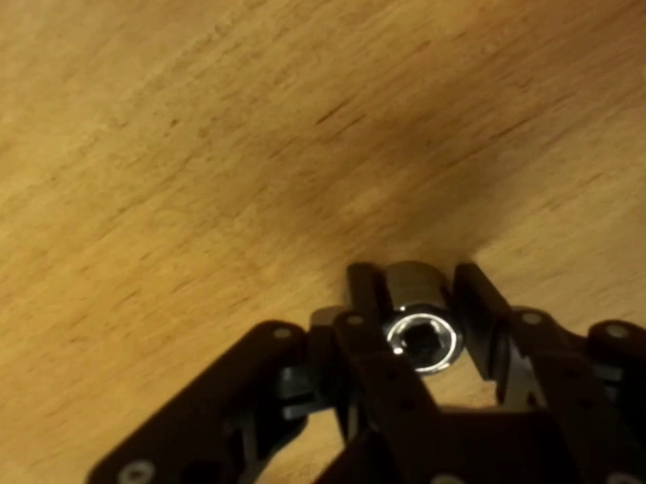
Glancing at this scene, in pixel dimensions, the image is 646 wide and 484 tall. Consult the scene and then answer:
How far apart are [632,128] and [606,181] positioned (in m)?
0.017

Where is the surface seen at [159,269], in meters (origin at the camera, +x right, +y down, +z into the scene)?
(-0.057, 0.010, 0.172)

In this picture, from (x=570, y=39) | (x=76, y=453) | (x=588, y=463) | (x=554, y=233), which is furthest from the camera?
(x=76, y=453)

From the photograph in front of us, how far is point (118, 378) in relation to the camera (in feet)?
0.629

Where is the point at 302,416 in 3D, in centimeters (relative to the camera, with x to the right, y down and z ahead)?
(-0.5, 4.2, 11.9)

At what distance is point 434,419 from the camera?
83mm

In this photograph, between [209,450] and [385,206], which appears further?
[385,206]

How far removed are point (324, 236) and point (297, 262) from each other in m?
0.013

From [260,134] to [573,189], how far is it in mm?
99

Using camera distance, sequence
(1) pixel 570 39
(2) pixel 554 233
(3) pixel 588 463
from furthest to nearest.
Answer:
(2) pixel 554 233 > (1) pixel 570 39 > (3) pixel 588 463

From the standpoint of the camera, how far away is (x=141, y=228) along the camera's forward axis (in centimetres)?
16.6

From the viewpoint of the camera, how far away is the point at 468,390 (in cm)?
18.7

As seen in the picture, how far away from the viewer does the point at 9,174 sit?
16.1 cm

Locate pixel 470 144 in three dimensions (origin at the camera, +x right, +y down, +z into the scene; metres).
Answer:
(0.045, -0.030, 0.150)

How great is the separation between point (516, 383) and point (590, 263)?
0.071m

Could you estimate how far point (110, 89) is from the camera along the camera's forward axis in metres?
0.149

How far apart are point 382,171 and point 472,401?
98 mm

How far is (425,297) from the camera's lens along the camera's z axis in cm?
14.9

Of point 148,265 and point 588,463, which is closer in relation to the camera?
point 588,463

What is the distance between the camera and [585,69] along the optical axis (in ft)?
0.462

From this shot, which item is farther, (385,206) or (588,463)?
(385,206)

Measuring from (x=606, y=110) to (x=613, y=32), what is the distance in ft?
0.070

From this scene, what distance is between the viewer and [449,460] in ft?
0.235
